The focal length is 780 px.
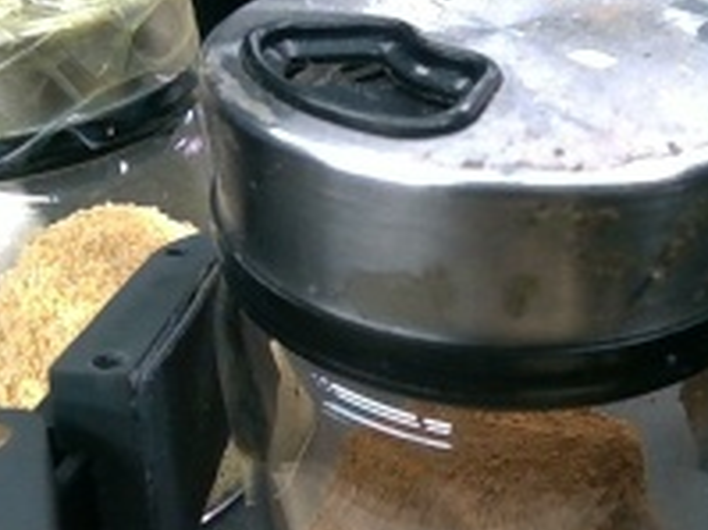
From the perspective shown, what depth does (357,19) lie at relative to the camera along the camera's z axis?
0.199ft

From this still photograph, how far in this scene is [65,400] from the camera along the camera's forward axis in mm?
68

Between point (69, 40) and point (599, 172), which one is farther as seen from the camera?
point (69, 40)

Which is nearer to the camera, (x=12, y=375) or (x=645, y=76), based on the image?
(x=645, y=76)

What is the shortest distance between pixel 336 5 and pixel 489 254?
0.03 meters

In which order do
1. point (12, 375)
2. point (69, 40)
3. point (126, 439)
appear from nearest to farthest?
point (126, 439) < point (69, 40) < point (12, 375)

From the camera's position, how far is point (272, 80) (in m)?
0.06

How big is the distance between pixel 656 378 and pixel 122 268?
95 mm

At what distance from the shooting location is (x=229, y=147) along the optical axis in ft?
0.18

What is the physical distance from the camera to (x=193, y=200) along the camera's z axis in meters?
0.13

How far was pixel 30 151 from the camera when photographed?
11.1 cm

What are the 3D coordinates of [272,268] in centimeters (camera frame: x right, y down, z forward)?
(-0.6, 0.0, 5.6)

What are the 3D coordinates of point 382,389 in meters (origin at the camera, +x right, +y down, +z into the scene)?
(0.002, 0.009, 0.055)

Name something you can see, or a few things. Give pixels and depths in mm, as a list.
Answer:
- silver-lidded jar (506, 158): 46 mm

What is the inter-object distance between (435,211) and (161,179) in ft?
0.29

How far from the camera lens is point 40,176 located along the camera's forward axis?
0.374ft

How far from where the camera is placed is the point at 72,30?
4.18 inches

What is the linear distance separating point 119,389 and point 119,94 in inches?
2.37
